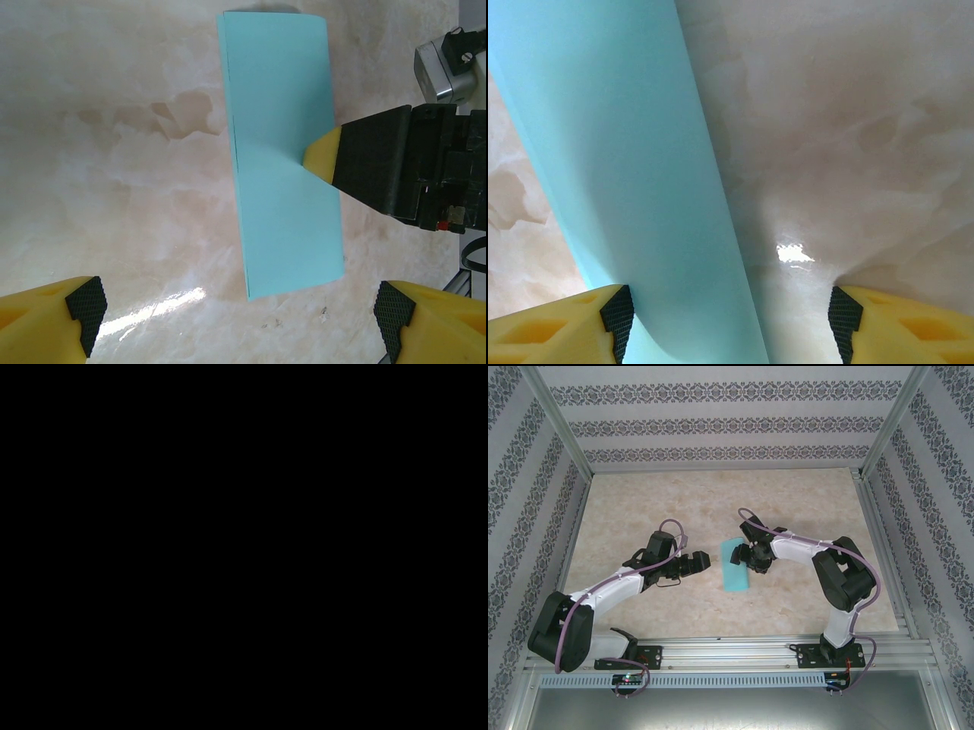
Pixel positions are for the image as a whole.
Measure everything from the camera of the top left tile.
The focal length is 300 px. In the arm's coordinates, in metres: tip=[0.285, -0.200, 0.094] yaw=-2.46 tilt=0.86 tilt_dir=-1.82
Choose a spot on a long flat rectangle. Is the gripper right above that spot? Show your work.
Long flat rectangle: at (282, 152)
Spot straight below the gripper: (133, 252)
Error right in the picture: about 0.112 m
Error up in the picture: about 0.061 m
Picture right, in the arm's axes = (cos(yaw), sin(yaw)) = (cos(-2.46), sin(-2.46)) = (-0.777, -0.630)
Picture up, in the arm's axes = (-sin(yaw), cos(yaw)) = (0.630, -0.777)
Move = error right * picture right + error up * picture up = 0.112 * (-0.777, -0.630) + 0.061 * (0.630, -0.777) = (-0.049, -0.118) m
New position = tip + move = (0.285, -0.200) + (-0.049, -0.118) = (0.236, -0.318) m
Length of the move = sqrt((-0.049)^2 + (-0.118)^2) = 0.128 m
Lined up (within 0.02 m)? 0.128 >= 0.02, so no
